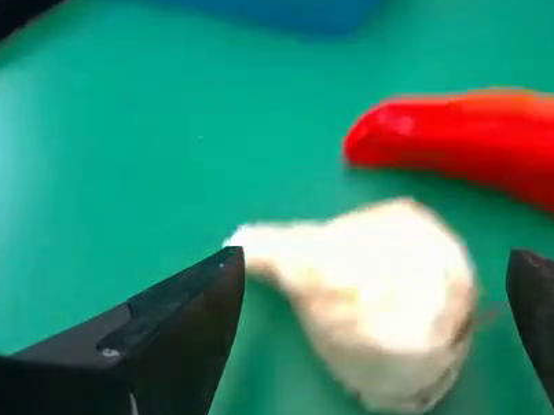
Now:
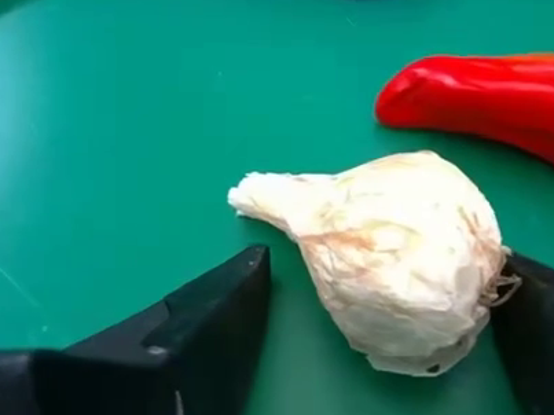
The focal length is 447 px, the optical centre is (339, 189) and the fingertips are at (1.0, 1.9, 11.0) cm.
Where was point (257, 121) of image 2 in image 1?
[235, 169]
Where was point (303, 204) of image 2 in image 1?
[292, 256]
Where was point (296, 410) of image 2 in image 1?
out of view
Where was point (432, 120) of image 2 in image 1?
[397, 161]
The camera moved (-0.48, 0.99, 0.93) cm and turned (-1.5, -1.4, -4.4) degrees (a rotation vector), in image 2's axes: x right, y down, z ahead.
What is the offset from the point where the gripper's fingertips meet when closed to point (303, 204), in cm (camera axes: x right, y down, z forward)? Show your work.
Match in image 1: (292, 256)
Lens distortion: small
Corrected for the turn = (292, 256) rotated by (1.5, 1.4, 4.4) degrees = (299, 241)
Shift in y = 241 − 204 = 37 px
Pixels from centre = 241 − 189 = 52 px
Depth = (focal length × move down − pixels from centre × move ahead) / shift = (447 × 0.99 − 52 × 0.93) / 37 = (442.53 − 48.36) / 37 = 394.17 / 37 = 10.7 cm
Right of the camera = (x − centre x) × depth / focal length = (303 − 339) × 10.7 / 447 = -0.9 cm
Down from the camera = (y − centre y) × depth / focal length = (204 − 189) × 10.7 / 447 = 0.4 cm
Offset = (right, down, depth) − fingertips = (-0.9, 0.4, 10.7) − (1.0, 1.9, 11.0) = (-1.9, -1.5, -0.3) cm
Would the fingertips close on that exact spot? maybe
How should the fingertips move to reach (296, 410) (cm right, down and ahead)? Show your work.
Match in image 1: out of view, so can't triangulate
Depth by eye ≈ 9.3 cm
Right of the camera = (x − centre x) × depth / focal length = (296 − 339) × 9.3 / 447 = -0.9 cm
Down from the camera = (y − centre y) × depth / focal length = (410 − 189) × 9.3 / 447 = 4.6 cm
Offset = (right, down, depth) − fingertips = (-0.9, 4.6, 9.3) − (1.0, 1.9, 11.0) = (-1.9, 2.7, -1.7) cm
Would the fingertips close on that exact spot? no
